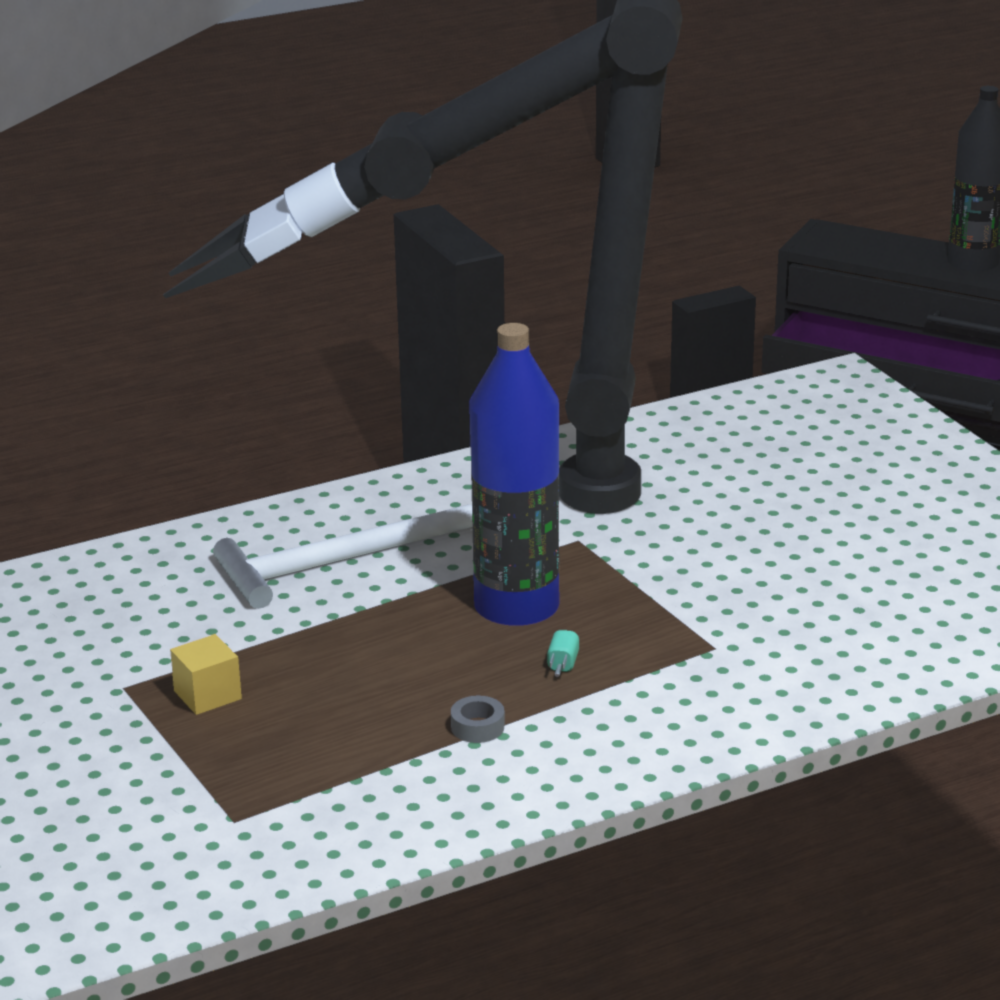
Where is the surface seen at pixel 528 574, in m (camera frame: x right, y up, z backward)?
(0.029, -0.075, -2.297)

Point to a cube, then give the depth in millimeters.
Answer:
(205, 674), 2181 millimeters

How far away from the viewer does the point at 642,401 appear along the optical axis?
454.7 centimetres

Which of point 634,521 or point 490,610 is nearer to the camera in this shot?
point 490,610

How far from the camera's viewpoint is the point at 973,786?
3.425m

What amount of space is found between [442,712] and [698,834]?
1226 millimetres

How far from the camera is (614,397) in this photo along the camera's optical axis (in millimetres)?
2455

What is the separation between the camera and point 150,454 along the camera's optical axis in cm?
438.3

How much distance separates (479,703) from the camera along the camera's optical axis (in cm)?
217.6

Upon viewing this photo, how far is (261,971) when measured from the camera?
3.088 m

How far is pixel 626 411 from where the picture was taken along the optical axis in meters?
2.461

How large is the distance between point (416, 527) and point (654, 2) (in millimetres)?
610

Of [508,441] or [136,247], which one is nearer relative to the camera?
[508,441]

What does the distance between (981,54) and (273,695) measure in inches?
183.35

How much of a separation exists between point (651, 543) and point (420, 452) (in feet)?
5.155

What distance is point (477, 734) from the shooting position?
7.032 feet

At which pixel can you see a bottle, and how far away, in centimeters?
(515,486), 224.6 centimeters

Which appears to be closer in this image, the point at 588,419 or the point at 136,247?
the point at 588,419

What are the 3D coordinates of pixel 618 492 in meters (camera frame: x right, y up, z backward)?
(0.130, 0.008, -2.510)
